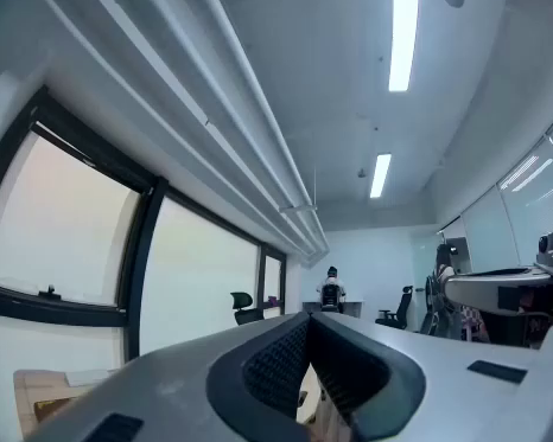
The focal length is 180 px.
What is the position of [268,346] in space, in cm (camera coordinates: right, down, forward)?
(-0.5, 5.4, 6.9)

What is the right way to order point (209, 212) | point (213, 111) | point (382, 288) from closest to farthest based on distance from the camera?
point (213, 111) → point (209, 212) → point (382, 288)

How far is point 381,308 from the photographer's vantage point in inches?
116.77

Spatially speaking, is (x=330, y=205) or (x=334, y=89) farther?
(x=330, y=205)

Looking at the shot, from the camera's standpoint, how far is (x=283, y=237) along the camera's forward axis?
96.28 inches

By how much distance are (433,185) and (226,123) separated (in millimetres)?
4376

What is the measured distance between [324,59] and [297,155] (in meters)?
1.48

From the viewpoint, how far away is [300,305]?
305.4cm

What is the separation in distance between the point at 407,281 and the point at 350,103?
11.434ft

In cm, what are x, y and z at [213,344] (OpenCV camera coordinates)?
(-2.8, 5.1, 6.6)

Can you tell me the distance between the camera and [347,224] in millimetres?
3909

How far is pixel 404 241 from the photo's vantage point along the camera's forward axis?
3.35 meters

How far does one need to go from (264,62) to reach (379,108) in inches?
56.26

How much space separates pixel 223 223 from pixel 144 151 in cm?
101.6

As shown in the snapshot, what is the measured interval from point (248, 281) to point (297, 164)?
199.3 cm

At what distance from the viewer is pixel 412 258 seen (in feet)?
10.33

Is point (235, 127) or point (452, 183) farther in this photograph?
point (452, 183)

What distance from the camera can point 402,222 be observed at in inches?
138.12

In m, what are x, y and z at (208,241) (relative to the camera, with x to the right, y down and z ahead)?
(-0.625, 0.181, 1.614)

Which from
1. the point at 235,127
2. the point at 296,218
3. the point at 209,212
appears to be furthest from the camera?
the point at 296,218

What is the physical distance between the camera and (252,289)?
2.19m

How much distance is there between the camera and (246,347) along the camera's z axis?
0.208 feet
